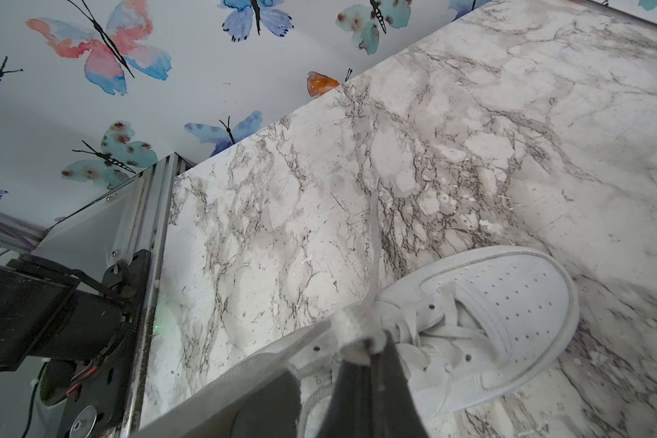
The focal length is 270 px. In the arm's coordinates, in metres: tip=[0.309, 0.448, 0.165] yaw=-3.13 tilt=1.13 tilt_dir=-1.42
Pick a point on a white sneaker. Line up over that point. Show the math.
White sneaker: at (496, 311)
Spot straight below the gripper: (418, 386)
Offset right in the picture ≈ 0.060 m
Offset up in the picture ≈ 0.032 m
Picture right, in the arm's axes = (cos(yaw), sin(yaw)) = (cos(-3.13), sin(-3.13)) = (-1.000, -0.012)
Picture up, in the arm's axes = (-sin(yaw), cos(yaw)) = (0.012, -1.000)
Move = offset right · picture right + offset up · picture up = 0.060 · (-1.000, -0.012) + 0.032 · (0.012, -1.000) = (-0.060, -0.033) m
Target = tip + move = (0.309, 0.448) + (-0.060, -0.033) = (0.249, 0.415) m
Distance to move = √((-0.060)² + (-0.033)²) = 0.068 m
Lined up already (within 0.02 m)? 0.068 ≥ 0.02, so no
